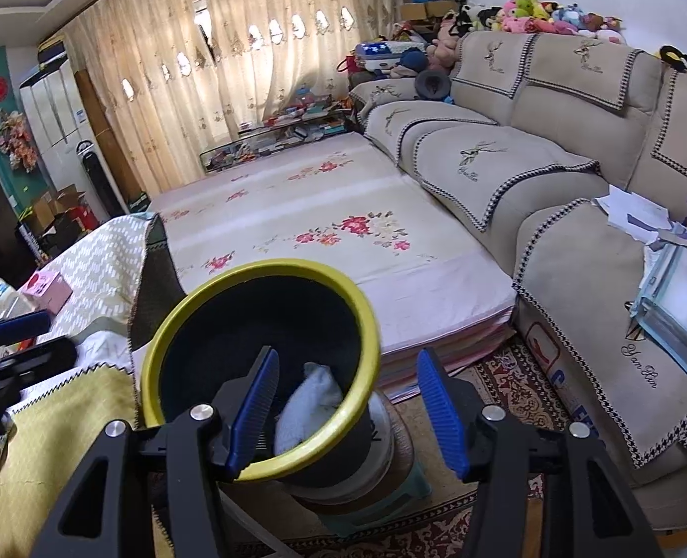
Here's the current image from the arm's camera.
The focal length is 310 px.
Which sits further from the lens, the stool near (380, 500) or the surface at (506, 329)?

The surface at (506, 329), I'd say.

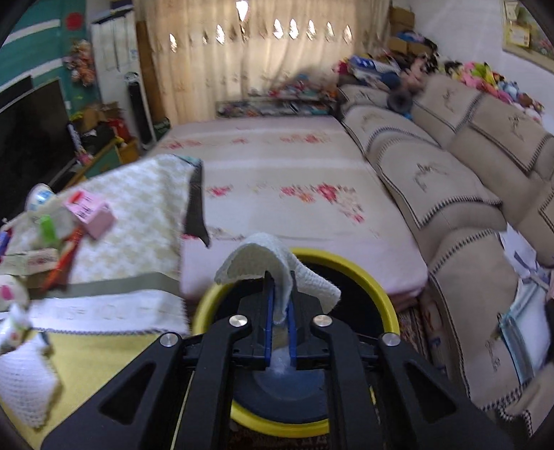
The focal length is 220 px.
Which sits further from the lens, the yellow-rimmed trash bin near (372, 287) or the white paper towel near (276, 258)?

The yellow-rimmed trash bin, I'd say.

